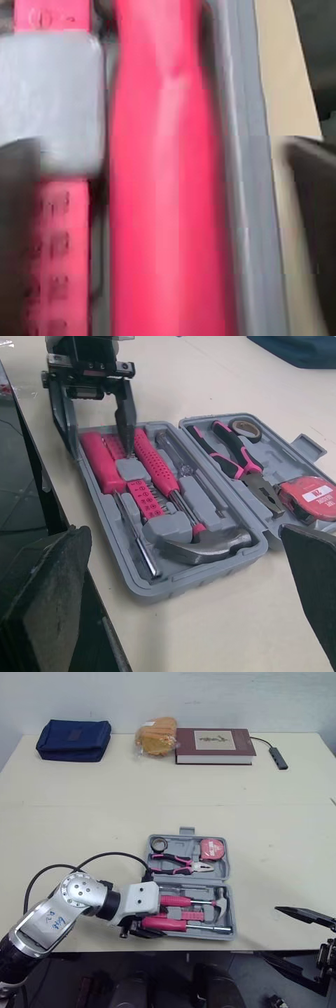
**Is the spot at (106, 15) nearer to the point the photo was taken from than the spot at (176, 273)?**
No

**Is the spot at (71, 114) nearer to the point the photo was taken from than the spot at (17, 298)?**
No

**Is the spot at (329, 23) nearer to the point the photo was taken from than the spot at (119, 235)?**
No

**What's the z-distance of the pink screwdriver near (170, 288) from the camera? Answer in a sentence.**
It's about 8.8 cm away.

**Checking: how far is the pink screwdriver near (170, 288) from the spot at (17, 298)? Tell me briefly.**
2.3 cm

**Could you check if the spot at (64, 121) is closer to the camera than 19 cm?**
Yes

